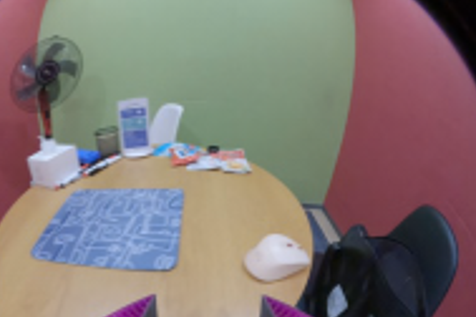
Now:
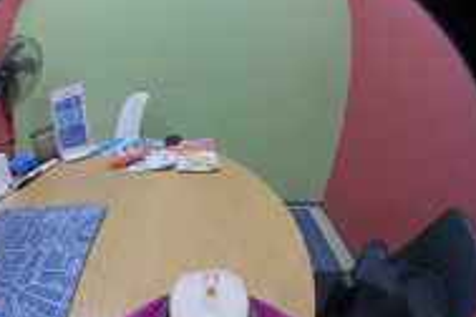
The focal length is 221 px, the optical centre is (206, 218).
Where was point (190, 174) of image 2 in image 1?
[232, 174]
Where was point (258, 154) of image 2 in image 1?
[268, 161]
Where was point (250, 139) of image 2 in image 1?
[262, 148]
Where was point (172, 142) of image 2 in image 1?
[213, 150]
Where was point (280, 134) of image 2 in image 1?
[288, 144]
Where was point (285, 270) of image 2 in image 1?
[296, 227]
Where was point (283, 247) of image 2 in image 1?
[294, 217]
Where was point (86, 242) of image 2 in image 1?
[179, 209]
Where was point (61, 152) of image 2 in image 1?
[123, 150]
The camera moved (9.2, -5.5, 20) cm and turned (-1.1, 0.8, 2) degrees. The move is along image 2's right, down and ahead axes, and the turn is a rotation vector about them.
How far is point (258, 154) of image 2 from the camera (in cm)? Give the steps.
Match in image 1: (268, 161)
Lens distortion: small
Corrected for the turn = (268, 161) rotated by (1.1, -0.8, -2) degrees = (263, 155)
Shift in x = 263 - 258 = 5 px, too small to triangulate
Estimated depth ≈ 135.7 cm
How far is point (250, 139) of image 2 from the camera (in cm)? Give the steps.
Match in image 1: (262, 148)
Lens distortion: small
Corrected for the turn = (262, 148) rotated by (1.1, -0.8, -2) degrees = (257, 142)
Shift in x = 257 - 250 = 7 px, too small to triangulate
Estimated depth ≈ 129.1 cm
